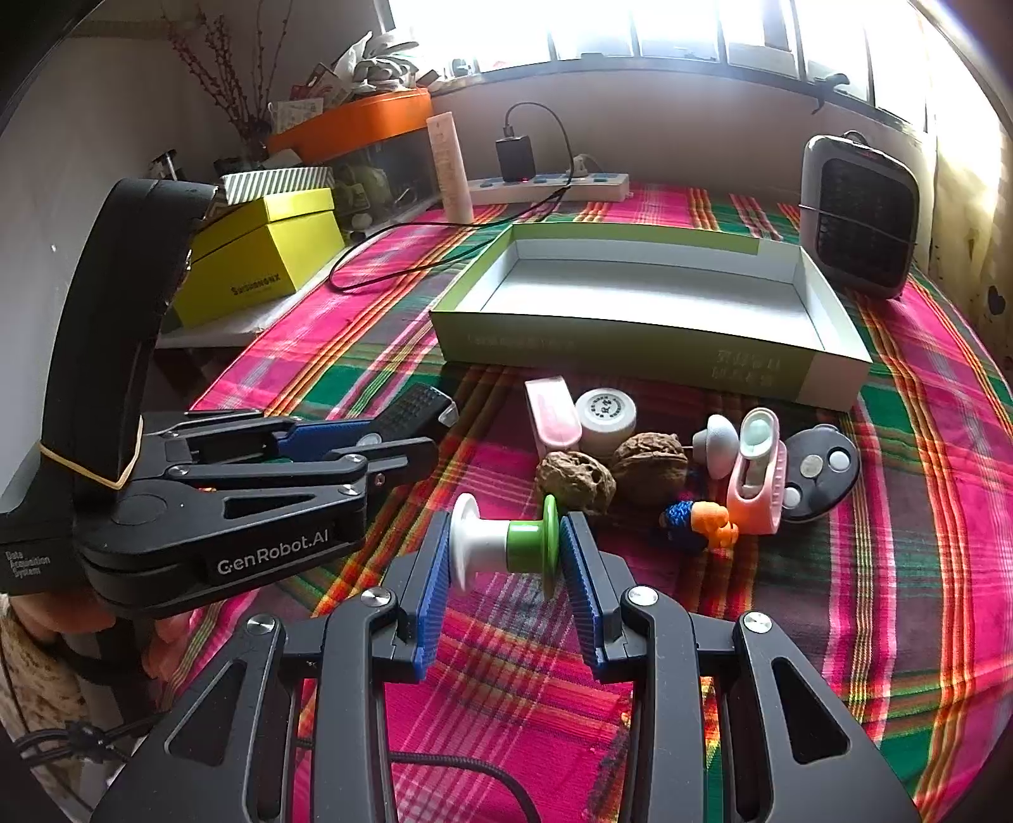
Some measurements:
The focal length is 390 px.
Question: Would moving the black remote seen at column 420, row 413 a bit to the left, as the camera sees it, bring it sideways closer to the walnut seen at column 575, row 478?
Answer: No.

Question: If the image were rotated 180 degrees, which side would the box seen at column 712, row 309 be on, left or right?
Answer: Left.

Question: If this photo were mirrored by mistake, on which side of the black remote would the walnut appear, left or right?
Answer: Left.

